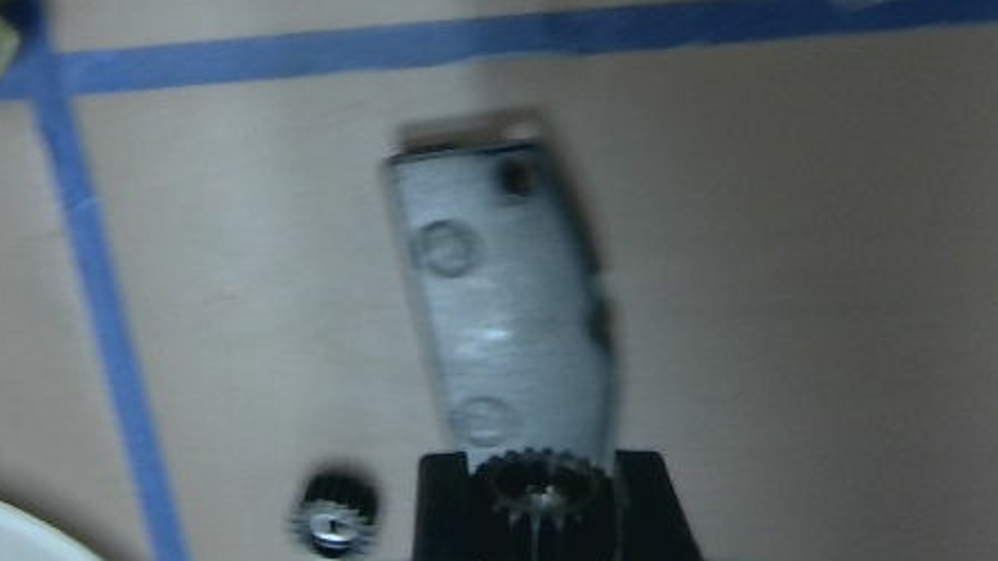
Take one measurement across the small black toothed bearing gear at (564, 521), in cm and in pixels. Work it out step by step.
True size ≈ 1.9 cm
Edges: (474, 521), (615, 521)
Size in the image = 615 - 474 = 141 px
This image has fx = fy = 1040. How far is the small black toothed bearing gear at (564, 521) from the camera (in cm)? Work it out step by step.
Depth = focal length × true size / size in the image = 1040 × 1.9 / 141 = 14.0 cm
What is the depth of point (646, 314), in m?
0.239
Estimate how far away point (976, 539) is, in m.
0.248
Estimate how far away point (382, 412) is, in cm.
25.5
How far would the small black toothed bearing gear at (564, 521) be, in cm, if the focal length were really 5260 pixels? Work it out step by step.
Depth = focal length × true size / size in the image = 5260 × 1.9 / 141 = 70.9 cm
